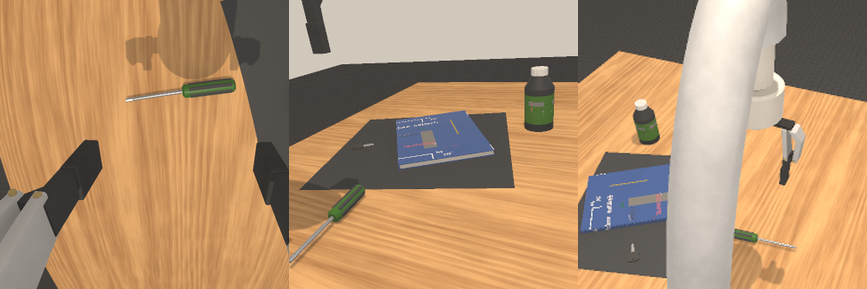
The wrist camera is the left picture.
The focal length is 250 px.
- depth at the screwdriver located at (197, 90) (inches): 12.6
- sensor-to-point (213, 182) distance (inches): 15.5
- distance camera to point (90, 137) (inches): 15.5
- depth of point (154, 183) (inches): 16.2
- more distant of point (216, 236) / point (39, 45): point (216, 236)
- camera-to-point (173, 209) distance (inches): 16.8
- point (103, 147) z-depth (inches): 15.6
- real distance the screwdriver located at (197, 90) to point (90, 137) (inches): 7.1
